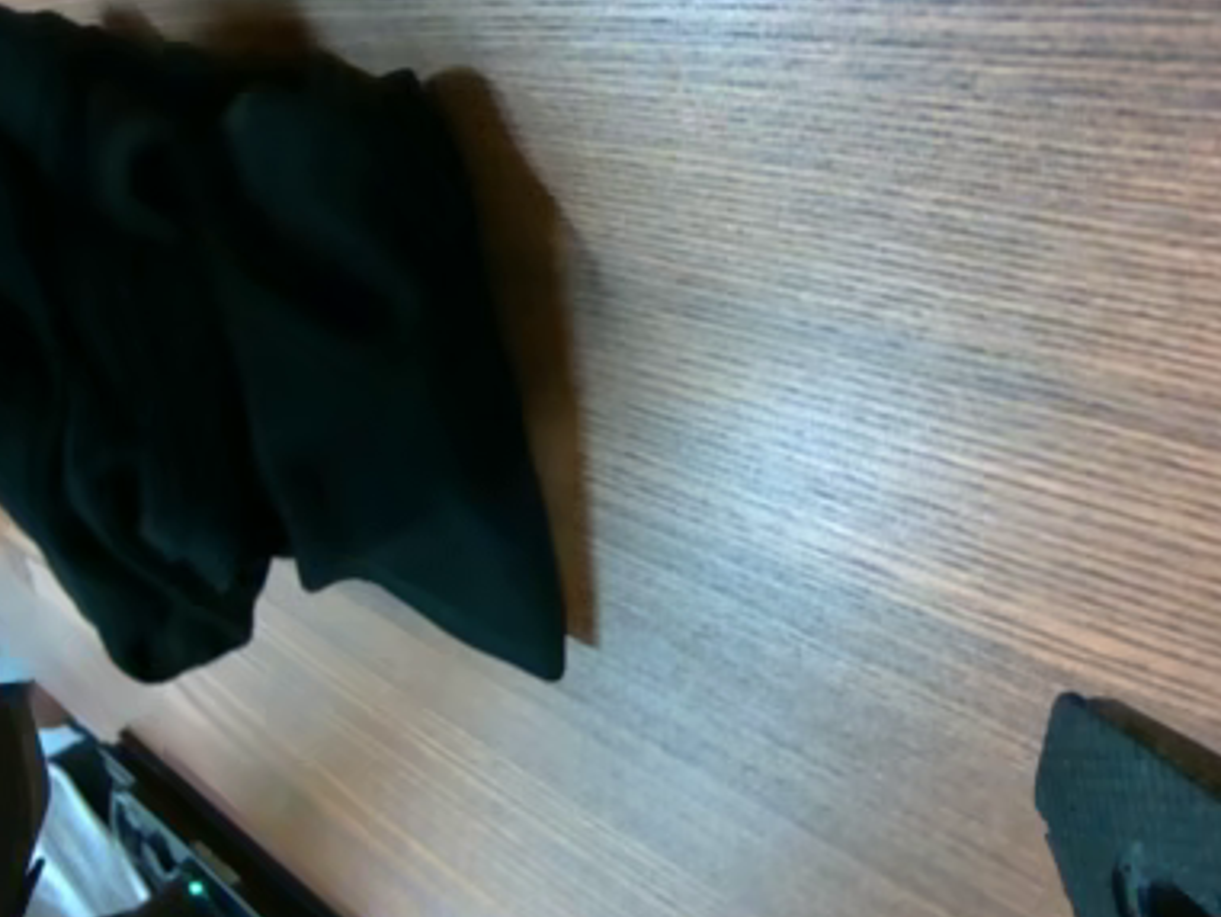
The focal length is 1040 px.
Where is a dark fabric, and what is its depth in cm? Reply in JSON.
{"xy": [213, 383], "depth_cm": 24.3}
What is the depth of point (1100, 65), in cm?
14.0
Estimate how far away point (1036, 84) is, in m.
0.147
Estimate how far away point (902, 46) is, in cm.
15.7
